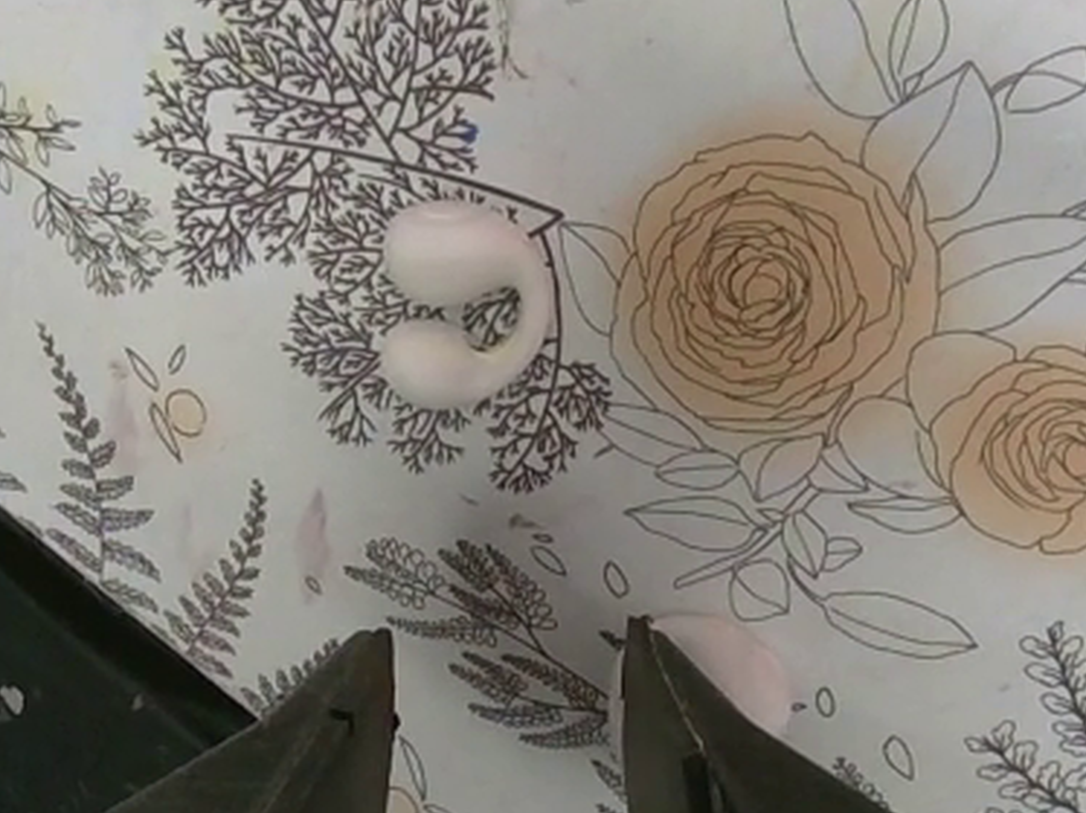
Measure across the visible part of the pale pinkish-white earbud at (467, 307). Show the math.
True size ≈ 2.7 cm
Edge pixels: (465, 409), (470, 206)
Size in pixels = √((470 − 465)² + (409 − 206)²) = 203 px
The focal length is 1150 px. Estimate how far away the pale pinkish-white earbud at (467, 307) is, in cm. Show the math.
Distance = focal length × true size / size in pixels = 1150 × 2.7 / 203 = 15.3 cm
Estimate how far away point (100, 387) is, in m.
0.182
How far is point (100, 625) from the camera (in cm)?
20.1
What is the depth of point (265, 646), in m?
0.189
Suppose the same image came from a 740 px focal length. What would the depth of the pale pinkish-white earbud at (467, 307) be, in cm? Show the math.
Distance = focal length × true size / size in pixels = 740 × 2.7 / 203 = 9.8 cm
